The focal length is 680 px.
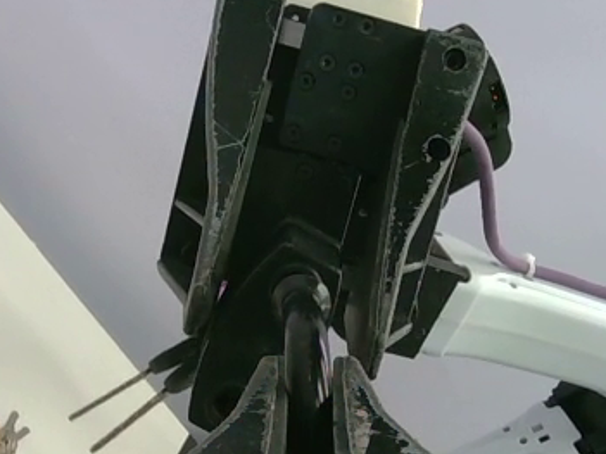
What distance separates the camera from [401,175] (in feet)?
0.67

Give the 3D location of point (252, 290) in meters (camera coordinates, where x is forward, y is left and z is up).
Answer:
(0.201, 0.015, -0.019)

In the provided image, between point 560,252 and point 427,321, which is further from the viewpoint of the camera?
point 560,252

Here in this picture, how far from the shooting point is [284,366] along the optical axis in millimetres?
133

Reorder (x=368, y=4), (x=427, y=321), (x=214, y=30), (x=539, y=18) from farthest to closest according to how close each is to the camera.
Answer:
(x=539, y=18)
(x=427, y=321)
(x=368, y=4)
(x=214, y=30)

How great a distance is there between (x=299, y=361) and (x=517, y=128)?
2.185 ft

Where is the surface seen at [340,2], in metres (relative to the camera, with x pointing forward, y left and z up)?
(0.239, -0.013, 0.077)

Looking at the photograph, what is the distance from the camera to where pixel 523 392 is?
2.510 feet

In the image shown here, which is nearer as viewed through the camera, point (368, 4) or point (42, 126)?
point (368, 4)

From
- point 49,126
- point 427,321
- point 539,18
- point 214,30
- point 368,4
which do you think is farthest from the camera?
point 49,126

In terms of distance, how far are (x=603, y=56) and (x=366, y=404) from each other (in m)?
0.71

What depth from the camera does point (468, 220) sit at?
2.419ft

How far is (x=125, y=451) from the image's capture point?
60.7cm

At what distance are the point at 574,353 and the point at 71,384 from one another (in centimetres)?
43.1

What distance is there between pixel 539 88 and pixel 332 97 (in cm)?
56.0

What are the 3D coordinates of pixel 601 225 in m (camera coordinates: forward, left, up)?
(0.739, -0.332, 0.002)

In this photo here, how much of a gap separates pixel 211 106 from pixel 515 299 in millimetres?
234

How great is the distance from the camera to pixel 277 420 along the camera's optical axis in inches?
4.09

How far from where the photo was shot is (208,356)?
192mm

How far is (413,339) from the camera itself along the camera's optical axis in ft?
1.15

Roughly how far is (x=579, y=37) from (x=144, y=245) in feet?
1.72

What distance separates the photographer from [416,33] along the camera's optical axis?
230 mm

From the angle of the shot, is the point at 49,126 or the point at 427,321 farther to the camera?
the point at 49,126
